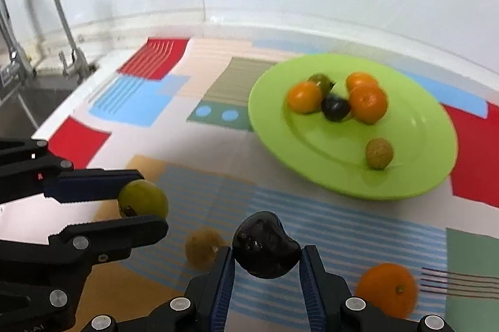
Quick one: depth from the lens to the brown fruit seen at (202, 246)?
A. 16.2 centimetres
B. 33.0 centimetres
A
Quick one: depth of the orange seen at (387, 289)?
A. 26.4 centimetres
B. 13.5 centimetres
B
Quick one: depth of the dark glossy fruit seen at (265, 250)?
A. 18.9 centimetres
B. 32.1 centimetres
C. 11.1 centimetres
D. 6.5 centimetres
C
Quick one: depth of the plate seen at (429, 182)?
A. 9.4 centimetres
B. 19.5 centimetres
B
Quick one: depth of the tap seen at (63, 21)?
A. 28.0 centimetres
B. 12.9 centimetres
A
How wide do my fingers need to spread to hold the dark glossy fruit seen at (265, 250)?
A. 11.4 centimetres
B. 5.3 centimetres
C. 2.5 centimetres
C
